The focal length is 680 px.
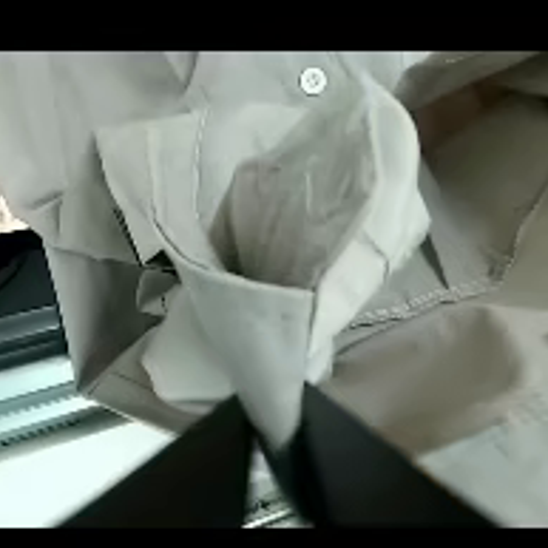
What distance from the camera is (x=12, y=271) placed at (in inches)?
13.41

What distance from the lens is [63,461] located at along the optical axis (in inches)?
13.81

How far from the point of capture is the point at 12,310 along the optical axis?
0.345m

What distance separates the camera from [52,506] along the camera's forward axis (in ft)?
1.152

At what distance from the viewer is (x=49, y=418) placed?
0.359 metres

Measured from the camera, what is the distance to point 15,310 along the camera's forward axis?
0.345 meters

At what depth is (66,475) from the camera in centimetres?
35.2

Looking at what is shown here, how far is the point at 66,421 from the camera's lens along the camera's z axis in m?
0.363

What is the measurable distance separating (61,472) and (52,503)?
0.017m

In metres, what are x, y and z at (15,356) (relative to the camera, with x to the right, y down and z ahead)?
(-0.134, 0.043, 0.350)

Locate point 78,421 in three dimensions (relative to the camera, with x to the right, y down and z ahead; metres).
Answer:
(-0.106, 0.080, 0.366)

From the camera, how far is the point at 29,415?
35.5cm

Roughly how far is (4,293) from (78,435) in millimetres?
85

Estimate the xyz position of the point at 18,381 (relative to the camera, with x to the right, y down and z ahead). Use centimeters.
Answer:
(-13.3, 5.6, 35.1)

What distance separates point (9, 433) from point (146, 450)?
7.2cm
